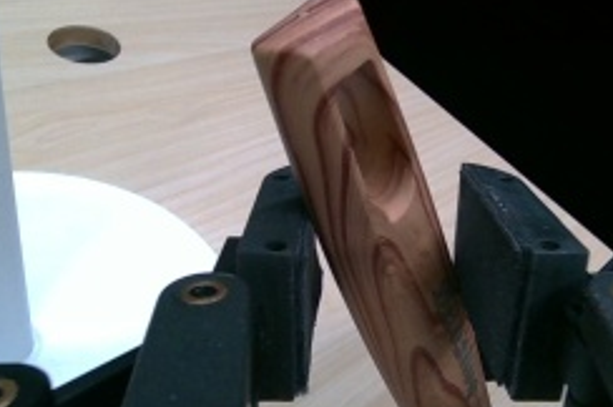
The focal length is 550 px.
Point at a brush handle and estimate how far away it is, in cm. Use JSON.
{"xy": [345, 139], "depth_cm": 8.5}
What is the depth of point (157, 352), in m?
0.063
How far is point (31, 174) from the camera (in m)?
0.295
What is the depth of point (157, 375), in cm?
6.0
